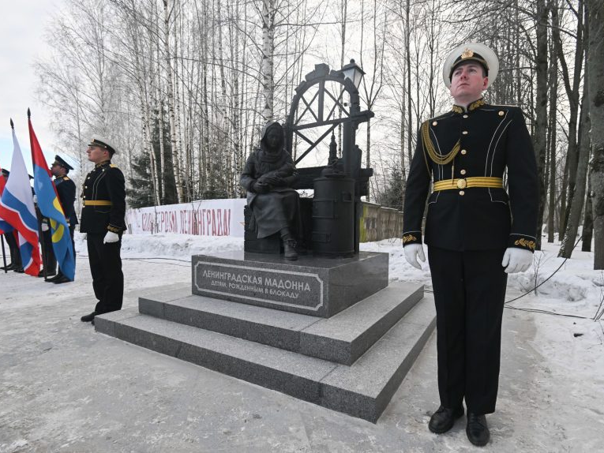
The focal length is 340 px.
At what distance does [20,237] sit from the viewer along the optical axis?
20.6 ft

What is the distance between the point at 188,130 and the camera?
61.9 ft

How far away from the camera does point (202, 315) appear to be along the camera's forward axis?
3.40m

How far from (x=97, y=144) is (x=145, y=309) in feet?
6.67

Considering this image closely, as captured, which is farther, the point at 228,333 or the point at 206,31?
the point at 206,31

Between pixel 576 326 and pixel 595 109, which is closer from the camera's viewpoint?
pixel 576 326

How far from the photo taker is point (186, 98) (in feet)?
62.6

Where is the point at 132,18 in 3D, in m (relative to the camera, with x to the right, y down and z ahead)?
(-7.01, -8.60, 14.38)

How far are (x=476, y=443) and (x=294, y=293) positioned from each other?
185cm

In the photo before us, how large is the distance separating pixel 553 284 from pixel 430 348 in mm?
3131

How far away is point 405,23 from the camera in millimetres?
14685

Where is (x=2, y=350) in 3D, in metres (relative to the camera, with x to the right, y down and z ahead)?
(-2.81, 1.17, 3.30)

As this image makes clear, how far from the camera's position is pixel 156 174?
16.1 metres

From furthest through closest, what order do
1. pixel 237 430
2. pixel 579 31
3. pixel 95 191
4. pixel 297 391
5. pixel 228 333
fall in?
pixel 579 31, pixel 95 191, pixel 228 333, pixel 297 391, pixel 237 430

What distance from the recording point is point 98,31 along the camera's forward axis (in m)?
17.0

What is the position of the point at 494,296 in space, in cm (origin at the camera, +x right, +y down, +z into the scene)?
(108, 39, 190)

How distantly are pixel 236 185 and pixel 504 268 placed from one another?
1425 centimetres

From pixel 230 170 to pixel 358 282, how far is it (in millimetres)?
12455

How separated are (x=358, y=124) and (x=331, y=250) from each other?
1.84 m

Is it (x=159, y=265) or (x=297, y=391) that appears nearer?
(x=297, y=391)

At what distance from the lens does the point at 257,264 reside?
352cm

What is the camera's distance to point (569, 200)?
1096cm

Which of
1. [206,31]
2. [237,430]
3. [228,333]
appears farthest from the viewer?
[206,31]
